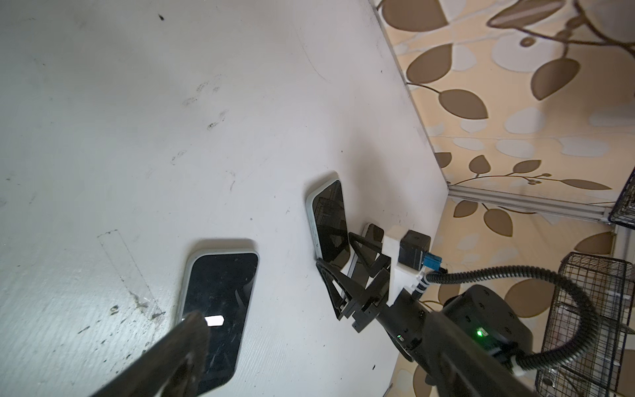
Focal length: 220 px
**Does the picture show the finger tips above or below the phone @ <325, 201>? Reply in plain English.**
The finger tips appear below the phone @ <325, 201> in the picture.

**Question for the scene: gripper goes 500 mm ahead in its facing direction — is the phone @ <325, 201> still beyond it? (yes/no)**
No

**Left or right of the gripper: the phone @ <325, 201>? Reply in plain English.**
The lateral correction needed for the phone @ <325, 201> is to the right.

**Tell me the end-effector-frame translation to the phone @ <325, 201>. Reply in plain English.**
The fingertips will meet the phone @ <325, 201> after a gripper-frame move of 16 mm right, 60 mm down and 223 mm forward.

